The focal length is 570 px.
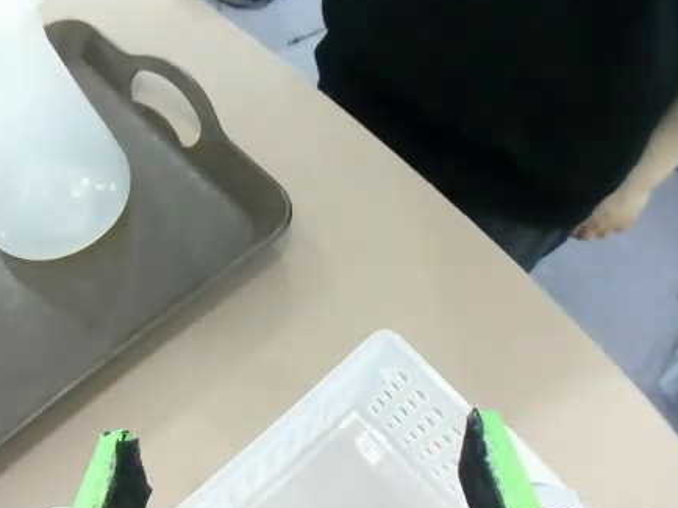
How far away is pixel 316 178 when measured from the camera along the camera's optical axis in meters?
0.389

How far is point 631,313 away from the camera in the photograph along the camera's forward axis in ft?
4.480

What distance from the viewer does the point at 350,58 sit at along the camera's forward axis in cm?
50.6

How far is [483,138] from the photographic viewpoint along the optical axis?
0.451 meters

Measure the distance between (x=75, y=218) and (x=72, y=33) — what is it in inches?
8.06

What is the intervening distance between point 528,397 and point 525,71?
0.758 ft

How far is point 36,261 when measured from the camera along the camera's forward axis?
0.320 metres

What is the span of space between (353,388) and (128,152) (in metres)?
0.229

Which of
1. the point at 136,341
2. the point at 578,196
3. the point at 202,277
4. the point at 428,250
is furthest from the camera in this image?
the point at 578,196

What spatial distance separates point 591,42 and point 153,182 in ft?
1.030

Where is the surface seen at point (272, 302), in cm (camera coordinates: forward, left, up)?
(33.7, 4.0, -2.9)

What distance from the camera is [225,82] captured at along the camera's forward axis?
1.402ft

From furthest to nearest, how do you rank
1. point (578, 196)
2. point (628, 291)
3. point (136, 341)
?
point (628, 291) → point (578, 196) → point (136, 341)

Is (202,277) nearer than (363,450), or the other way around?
(363,450)

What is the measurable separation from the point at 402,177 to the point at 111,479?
1.070ft

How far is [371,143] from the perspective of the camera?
1.358 feet

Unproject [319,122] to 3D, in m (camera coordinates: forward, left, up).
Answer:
(0.417, 0.014, 0.098)

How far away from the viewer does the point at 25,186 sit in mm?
268

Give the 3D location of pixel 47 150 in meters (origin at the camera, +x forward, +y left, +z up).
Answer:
(0.262, 0.148, 0.056)

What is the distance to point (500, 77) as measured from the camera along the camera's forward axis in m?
0.406

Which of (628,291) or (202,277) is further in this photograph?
(628,291)

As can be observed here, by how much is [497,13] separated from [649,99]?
0.127 m

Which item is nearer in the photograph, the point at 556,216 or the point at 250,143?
the point at 250,143
